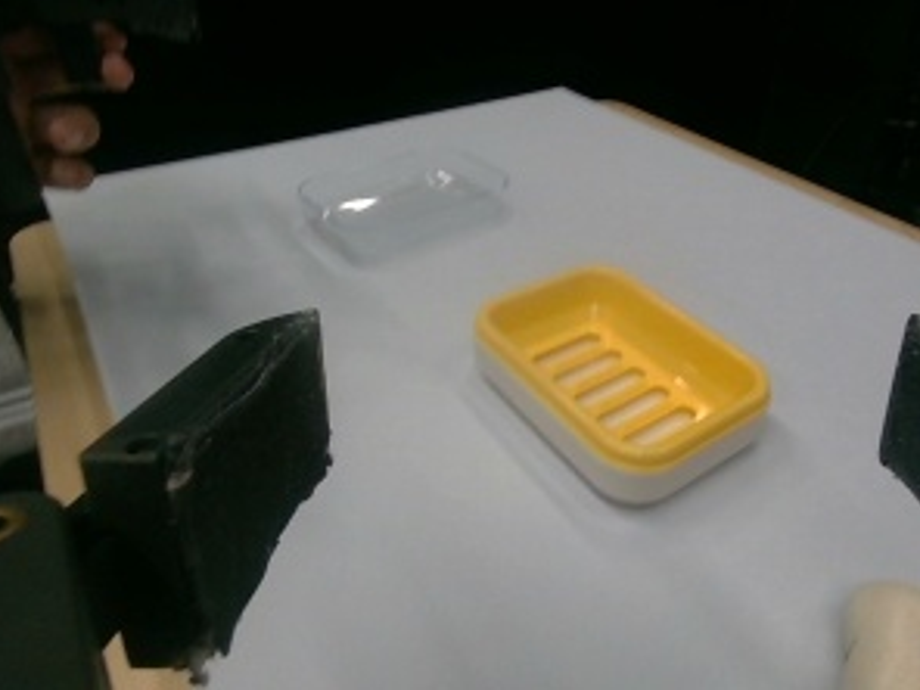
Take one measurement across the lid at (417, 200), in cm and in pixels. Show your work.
Real size ≈ 15.0 cm
Endpoints: (316, 227), (505, 177)
Apparent size = √((505 - 316)² + (227 - 177)²) = 196 px
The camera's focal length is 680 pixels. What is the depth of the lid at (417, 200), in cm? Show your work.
Distance = focal length · real size / apparent size = 680 · 15.0 / 196 = 52.0 cm
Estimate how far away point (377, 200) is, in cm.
51.3
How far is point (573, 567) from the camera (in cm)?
26.1
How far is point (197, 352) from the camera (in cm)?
35.8
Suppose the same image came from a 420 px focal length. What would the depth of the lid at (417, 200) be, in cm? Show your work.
Distance = focal length · real size / apparent size = 420 · 15.0 / 196 = 32.1 cm
